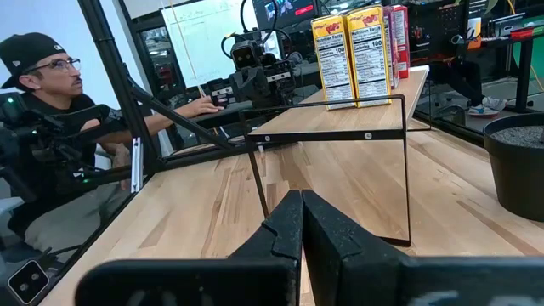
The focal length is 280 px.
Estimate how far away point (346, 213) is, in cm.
40.9
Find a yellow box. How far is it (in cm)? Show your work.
Location: (365, 18)
Opposite edges: (351, 53), (386, 50)
Size in pixels = √((386 − 351)² + (53 − 50)²) = 35 px
True size ≈ 4.2 cm
Depth = focal length × true size ÷ size in pixels = 280 × 4.2 ÷ 35 = 33.6 cm
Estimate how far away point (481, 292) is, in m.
0.036
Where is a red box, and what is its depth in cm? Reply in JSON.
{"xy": [403, 30], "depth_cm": 49.1}
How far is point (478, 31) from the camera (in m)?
2.245
